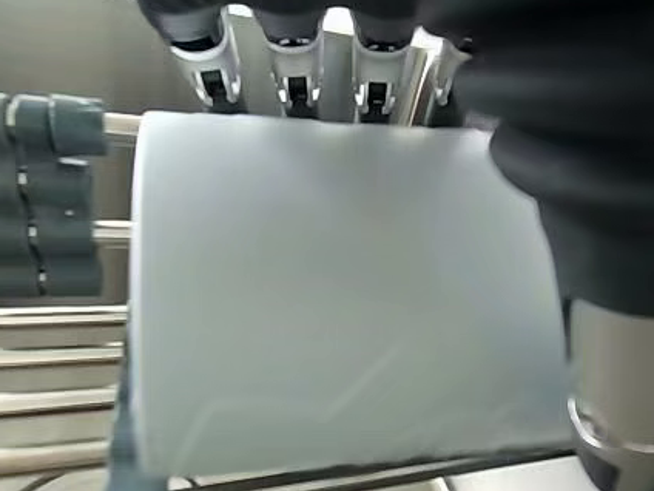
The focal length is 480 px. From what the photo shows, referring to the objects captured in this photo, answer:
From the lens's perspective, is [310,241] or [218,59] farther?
[218,59]

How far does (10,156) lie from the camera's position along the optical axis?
0.445 ft

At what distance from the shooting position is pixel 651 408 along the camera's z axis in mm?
70

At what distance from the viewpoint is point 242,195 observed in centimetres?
9.5

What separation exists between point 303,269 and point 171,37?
2.62 inches

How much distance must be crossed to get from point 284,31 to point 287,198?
0.053 meters

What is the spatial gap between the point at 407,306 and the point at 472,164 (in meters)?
0.035

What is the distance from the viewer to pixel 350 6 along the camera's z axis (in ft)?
0.278

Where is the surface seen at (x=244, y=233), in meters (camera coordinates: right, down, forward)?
(-0.015, -0.002, 0.092)

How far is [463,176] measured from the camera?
4.03 inches

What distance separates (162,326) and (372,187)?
4.8 centimetres

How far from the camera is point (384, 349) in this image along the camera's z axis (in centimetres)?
9.2

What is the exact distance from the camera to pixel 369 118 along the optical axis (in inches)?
6.57

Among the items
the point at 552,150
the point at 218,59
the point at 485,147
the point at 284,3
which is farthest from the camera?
the point at 218,59

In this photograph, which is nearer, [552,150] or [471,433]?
[552,150]

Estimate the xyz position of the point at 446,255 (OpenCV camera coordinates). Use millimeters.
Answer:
(25, 2, 97)

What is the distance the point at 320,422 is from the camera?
0.299 feet

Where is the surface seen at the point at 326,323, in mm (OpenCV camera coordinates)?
(0, 15, 90)

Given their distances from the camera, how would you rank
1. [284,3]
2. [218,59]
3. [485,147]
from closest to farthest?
[284,3], [485,147], [218,59]

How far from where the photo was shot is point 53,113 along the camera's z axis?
0.449 ft

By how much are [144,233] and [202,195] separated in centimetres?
1.3

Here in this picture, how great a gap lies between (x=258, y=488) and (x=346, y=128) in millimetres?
79
